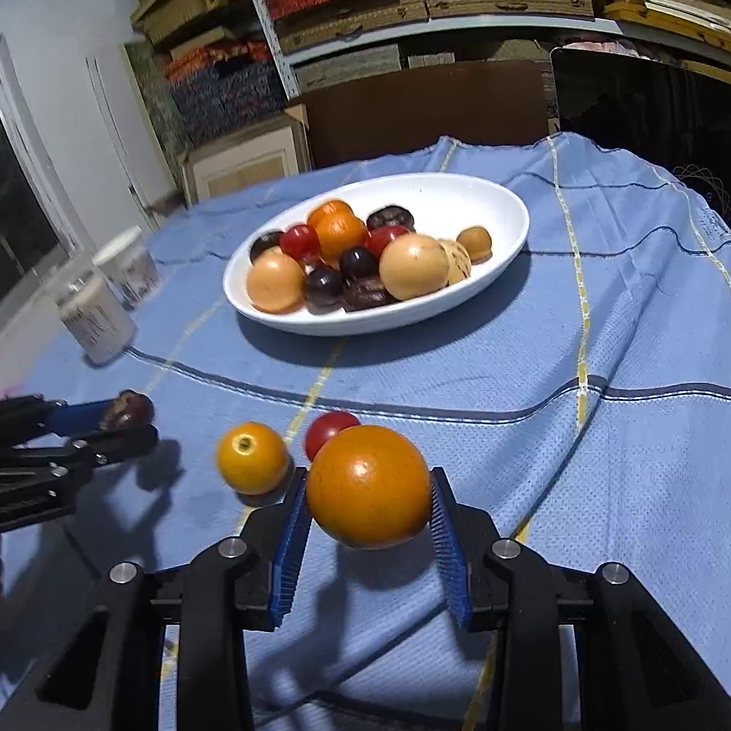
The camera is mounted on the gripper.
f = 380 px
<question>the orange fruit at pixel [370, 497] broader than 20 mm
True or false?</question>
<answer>True.</answer>
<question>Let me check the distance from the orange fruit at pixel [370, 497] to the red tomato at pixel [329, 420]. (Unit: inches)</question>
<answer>3.4 in.</answer>
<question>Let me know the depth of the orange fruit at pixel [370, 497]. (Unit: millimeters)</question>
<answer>96 mm.</answer>
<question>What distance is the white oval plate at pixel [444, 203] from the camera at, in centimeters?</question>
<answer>34.0 cm.</answer>
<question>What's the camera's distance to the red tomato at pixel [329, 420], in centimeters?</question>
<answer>17.8 cm.</answer>
